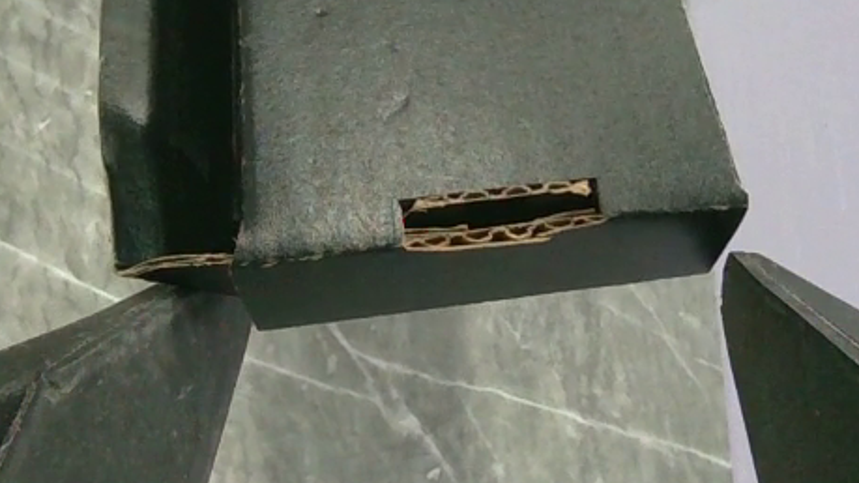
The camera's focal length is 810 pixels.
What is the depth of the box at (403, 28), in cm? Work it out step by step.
Actual size ≈ 9.7 cm
Endpoints: (103, 28), (687, 28)
Size in pixels = 687 - 103 = 584 px
Distance = focal length * actual size / size in pixels = 810 * 9.7 / 584 = 13.5 cm
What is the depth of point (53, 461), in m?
0.09
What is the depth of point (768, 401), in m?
0.12
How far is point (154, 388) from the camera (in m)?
0.11
